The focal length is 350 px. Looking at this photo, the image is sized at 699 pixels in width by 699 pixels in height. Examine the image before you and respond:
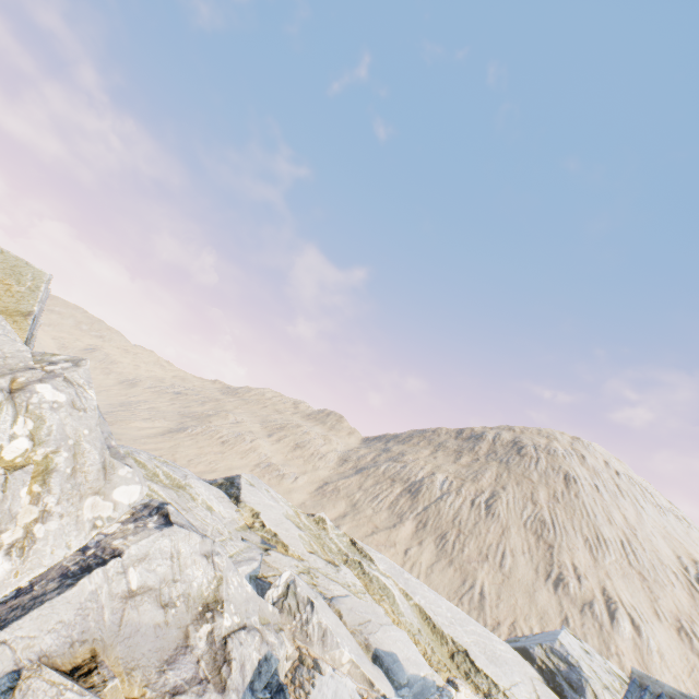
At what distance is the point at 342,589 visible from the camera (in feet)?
55.2

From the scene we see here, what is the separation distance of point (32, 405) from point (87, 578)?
4.37 metres

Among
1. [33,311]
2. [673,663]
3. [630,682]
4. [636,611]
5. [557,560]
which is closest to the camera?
[630,682]

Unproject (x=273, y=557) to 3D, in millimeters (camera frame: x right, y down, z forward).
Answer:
(-3523, 9655, 16219)

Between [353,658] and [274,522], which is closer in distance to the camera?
[353,658]

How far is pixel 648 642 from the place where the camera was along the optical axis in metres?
40.4

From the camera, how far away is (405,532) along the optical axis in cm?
5600

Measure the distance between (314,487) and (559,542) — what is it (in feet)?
142

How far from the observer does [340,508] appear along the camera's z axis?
62.6 m

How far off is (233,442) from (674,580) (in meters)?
80.8

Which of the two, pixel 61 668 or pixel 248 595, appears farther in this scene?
pixel 248 595

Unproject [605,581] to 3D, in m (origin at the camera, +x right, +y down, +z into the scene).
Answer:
(35.63, 32.29, 48.62)

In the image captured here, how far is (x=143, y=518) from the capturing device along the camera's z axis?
1024 centimetres

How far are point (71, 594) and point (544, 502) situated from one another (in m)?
73.8

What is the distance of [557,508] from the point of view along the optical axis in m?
62.6

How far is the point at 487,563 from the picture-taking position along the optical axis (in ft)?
164

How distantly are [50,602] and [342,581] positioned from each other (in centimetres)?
1352

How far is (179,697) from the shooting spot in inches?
294

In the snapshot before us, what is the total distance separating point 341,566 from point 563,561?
49.1 m

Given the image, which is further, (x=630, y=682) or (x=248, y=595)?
(x=248, y=595)

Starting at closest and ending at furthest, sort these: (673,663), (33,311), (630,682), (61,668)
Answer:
1. (630,682)
2. (61,668)
3. (33,311)
4. (673,663)

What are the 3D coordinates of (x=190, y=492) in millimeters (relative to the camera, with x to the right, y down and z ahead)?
(-7843, 7035, 17250)

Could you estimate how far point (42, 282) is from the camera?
16.7 m
